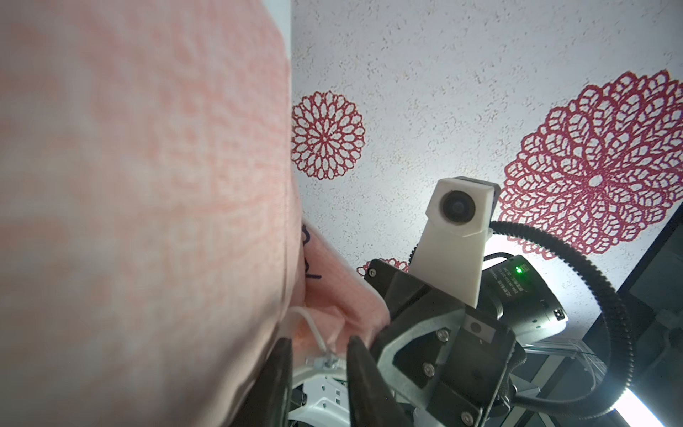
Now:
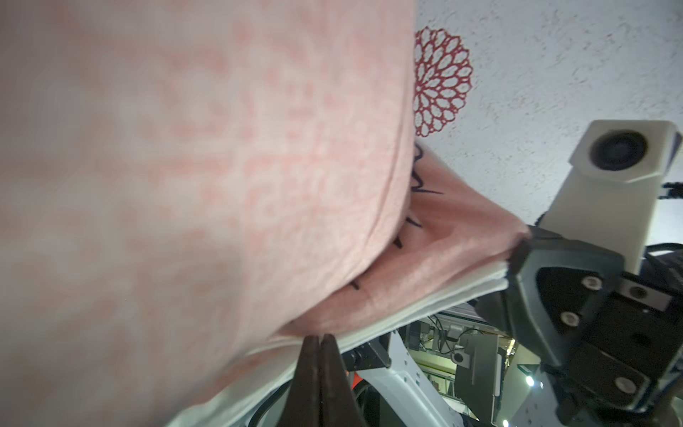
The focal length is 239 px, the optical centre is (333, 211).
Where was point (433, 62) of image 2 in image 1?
[335, 119]
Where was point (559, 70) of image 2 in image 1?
[420, 140]
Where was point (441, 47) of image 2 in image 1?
[341, 109]
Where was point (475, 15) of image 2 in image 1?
[365, 90]
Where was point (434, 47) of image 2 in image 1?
[336, 108]
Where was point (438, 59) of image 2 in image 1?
[340, 118]
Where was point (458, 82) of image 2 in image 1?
[354, 138]
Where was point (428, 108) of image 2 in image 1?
[333, 156]
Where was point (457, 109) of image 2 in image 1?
[355, 159]
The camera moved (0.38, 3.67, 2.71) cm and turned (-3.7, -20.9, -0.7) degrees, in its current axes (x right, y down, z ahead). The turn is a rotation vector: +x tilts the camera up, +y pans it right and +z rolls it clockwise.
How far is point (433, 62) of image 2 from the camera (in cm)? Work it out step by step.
Same point in image 1: (335, 119)
Lens distortion: small, but non-square pixels can throw off triangulation
Depth by eye: about 40.2 cm
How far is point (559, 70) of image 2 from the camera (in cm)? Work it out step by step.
Same point in image 1: (420, 140)
Lens distortion: small, but non-square pixels can throw off triangulation
Depth by eye: about 35.3 cm
